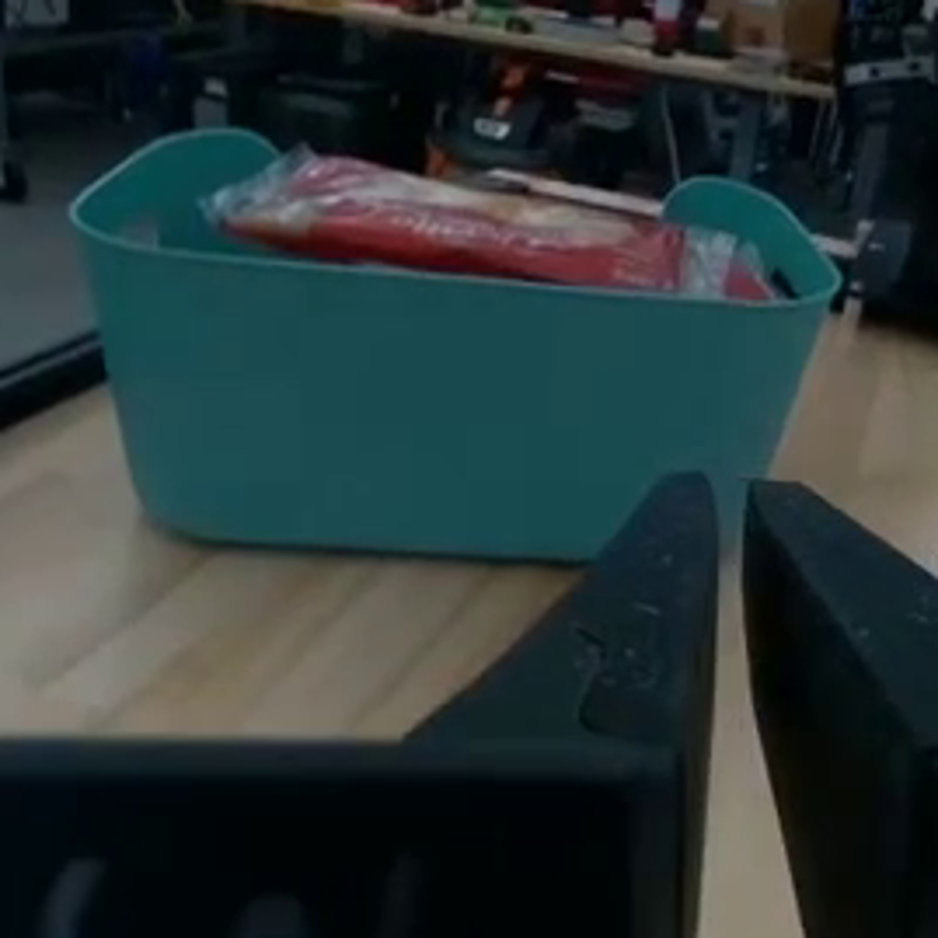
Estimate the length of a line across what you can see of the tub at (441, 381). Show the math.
Physical span ≈ 24.1 cm
Edge pixels: (101, 327), (800, 377)
Apparent span = √((800 - 101)² + (377 - 327)²) = 701 px
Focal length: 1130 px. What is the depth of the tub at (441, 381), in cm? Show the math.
Distance from the camera = focal length · physical span / apparent span = 1130 · 24.1 / 701 = 38.8 cm
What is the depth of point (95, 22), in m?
3.604
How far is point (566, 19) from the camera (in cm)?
302.9
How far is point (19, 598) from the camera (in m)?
0.365
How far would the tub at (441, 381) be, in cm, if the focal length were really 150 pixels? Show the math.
Distance from the camera = focal length · physical span / apparent span = 150 · 24.1 / 701 = 5.2 cm
